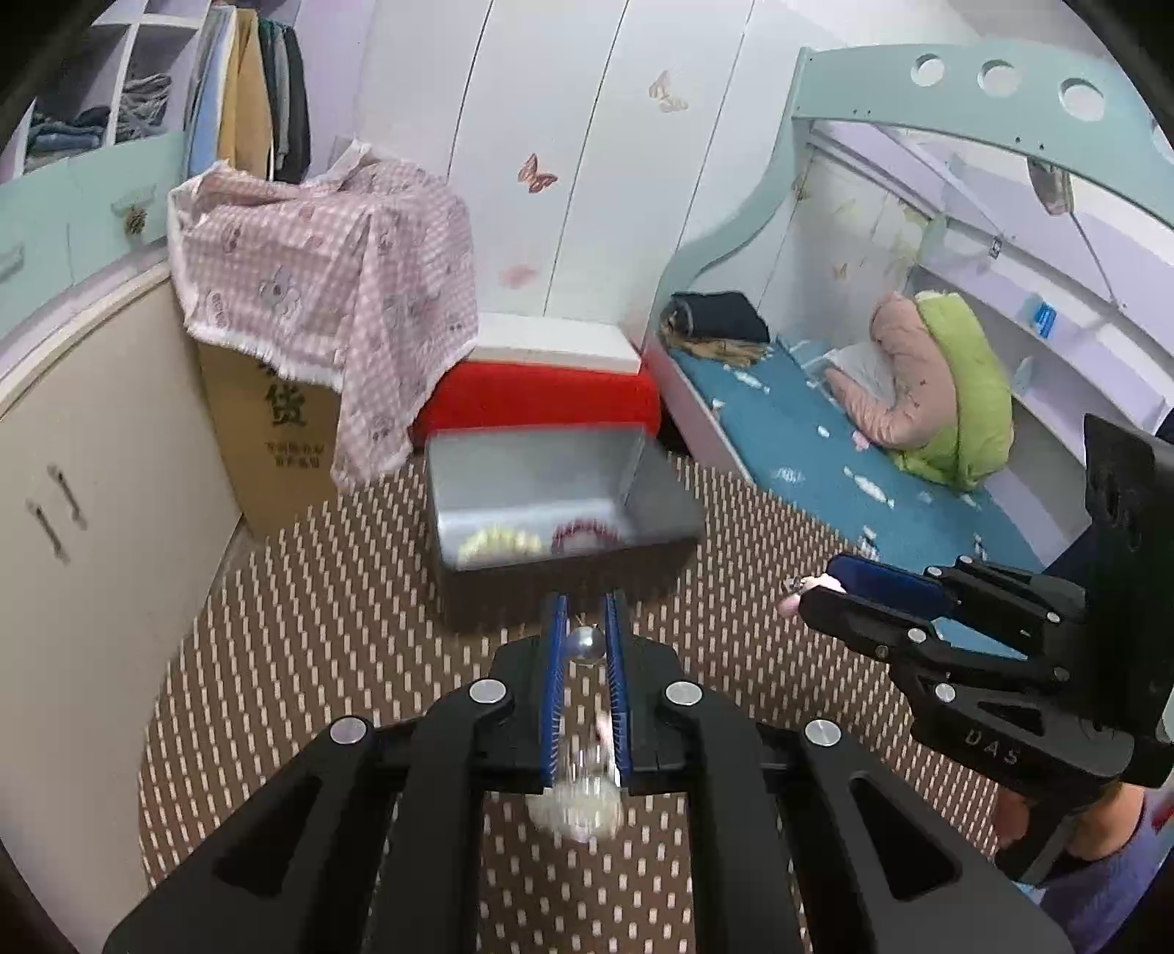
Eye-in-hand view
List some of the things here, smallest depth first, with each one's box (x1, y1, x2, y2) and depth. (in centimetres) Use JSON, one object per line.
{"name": "gray open box", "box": [426, 427, 704, 630], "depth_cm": 30.3}
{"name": "pink checkered cloth", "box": [168, 144, 478, 489], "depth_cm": 62.7}
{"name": "brown cardboard box", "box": [198, 344, 340, 539], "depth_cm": 83.3}
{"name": "pink pillow", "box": [825, 293, 957, 450], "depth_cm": 107.6}
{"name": "white box", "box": [468, 313, 641, 375], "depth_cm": 129.9}

